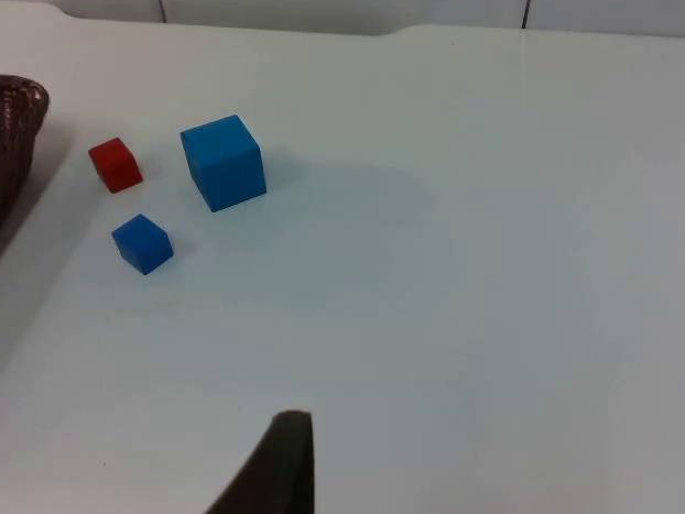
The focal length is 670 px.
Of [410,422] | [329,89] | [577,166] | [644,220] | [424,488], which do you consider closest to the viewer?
[424,488]

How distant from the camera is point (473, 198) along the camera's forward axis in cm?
55.7

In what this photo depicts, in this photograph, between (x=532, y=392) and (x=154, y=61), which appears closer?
(x=532, y=392)

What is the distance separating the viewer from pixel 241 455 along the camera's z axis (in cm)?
40.7

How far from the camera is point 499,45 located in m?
0.714

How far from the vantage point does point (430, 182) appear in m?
0.572

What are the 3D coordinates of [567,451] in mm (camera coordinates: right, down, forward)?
(136, 118, 405)

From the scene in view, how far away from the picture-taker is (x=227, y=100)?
0.656 metres

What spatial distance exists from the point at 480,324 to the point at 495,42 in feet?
1.226

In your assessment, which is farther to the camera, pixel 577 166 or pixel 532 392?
pixel 577 166

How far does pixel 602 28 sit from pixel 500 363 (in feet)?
1.481

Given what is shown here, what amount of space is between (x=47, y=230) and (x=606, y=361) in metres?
0.430

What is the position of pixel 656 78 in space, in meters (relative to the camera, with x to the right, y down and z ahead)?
(0.307, -0.174, 0.667)

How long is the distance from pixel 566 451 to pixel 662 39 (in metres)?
0.506

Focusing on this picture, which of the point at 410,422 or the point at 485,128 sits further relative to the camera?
the point at 485,128

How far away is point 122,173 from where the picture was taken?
0.562 metres

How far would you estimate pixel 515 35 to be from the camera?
0.725m

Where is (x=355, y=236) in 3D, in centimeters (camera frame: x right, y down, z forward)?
(1.0, -1.7, 53.1)

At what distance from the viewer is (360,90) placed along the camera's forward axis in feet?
2.178

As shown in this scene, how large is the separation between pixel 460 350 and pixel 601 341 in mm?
96

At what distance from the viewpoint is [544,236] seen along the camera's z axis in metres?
0.527

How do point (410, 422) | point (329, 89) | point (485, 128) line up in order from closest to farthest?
point (410, 422) < point (485, 128) < point (329, 89)

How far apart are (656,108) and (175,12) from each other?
1.704ft
